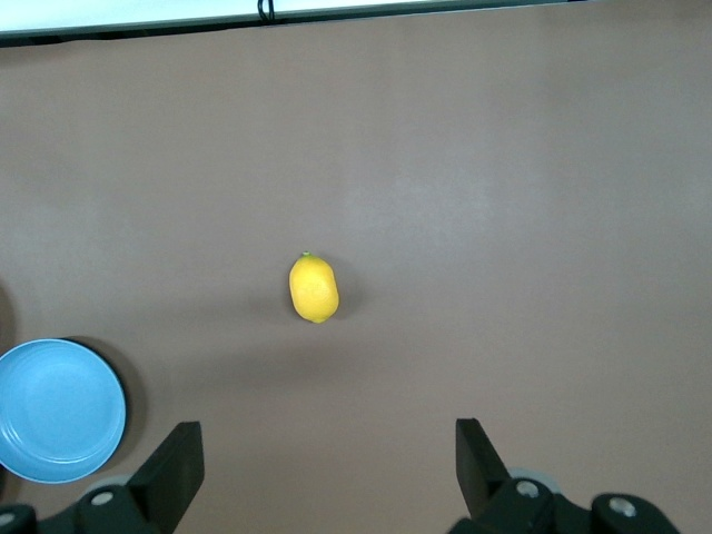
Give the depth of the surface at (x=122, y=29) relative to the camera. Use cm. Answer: 57.2
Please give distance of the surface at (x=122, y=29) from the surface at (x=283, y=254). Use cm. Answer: 37.0
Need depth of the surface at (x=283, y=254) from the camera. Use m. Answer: 0.586
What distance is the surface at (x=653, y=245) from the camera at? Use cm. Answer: 57.8
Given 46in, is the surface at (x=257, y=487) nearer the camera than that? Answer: Yes.
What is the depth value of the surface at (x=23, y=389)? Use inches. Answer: 22.8
